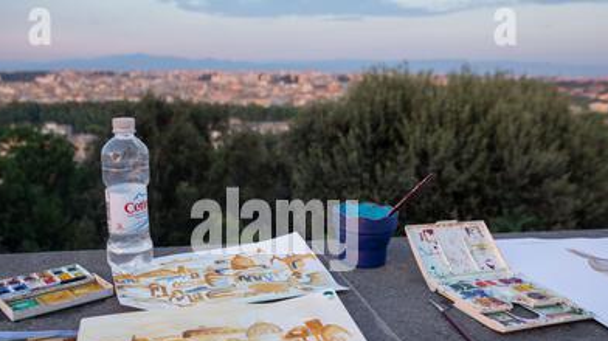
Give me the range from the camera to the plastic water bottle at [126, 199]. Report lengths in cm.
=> 112.4
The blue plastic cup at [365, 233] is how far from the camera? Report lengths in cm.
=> 118.5
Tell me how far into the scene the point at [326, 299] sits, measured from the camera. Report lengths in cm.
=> 107.4
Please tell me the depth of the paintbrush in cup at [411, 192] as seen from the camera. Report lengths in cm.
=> 118.0
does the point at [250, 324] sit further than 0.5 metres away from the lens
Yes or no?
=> Yes
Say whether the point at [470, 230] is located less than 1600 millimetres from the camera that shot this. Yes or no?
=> Yes
